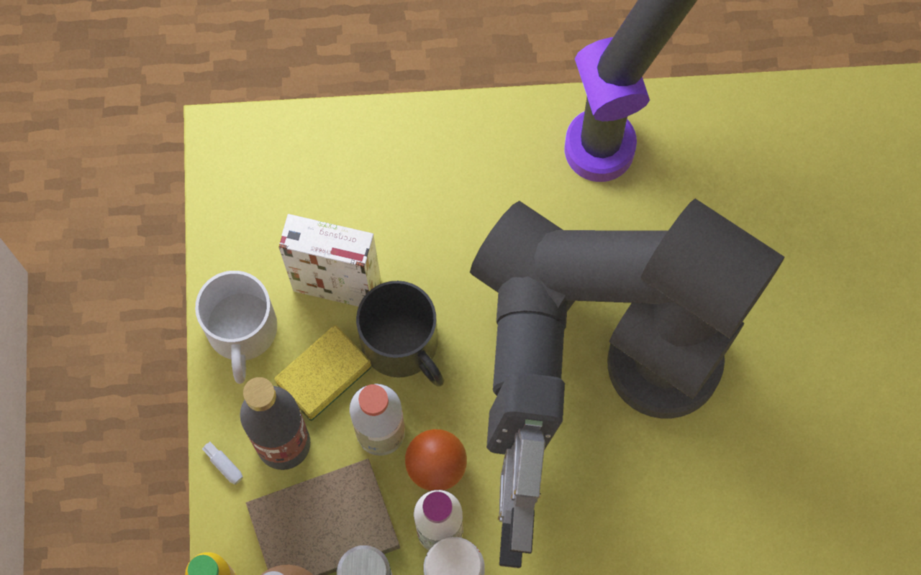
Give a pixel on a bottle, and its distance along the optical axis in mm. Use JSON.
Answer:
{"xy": [378, 419], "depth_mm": 1794}

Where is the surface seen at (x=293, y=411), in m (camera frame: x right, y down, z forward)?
(-0.169, 0.126, 1.774)

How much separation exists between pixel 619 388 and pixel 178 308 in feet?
3.006

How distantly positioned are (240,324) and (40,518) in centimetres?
71.6

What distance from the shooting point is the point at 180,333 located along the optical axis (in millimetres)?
2586

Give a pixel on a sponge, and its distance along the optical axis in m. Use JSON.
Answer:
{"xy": [323, 372], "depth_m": 1.915}

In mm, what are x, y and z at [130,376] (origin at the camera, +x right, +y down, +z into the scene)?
(-483, 130, 2567)

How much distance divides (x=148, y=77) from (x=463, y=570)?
4.025ft

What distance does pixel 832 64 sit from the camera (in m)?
2.708

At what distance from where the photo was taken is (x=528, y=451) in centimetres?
172.6

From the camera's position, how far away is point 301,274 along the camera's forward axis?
189.5cm

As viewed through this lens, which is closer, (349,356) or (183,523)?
(349,356)

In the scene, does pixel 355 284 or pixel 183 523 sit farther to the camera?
pixel 183 523

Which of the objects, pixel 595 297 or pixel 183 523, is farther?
pixel 183 523

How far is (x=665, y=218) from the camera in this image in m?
1.992

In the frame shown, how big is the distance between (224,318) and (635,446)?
47.8 centimetres

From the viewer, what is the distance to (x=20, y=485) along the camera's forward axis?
249.5cm

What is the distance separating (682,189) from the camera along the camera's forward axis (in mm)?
2003

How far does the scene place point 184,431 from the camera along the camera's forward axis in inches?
100.06
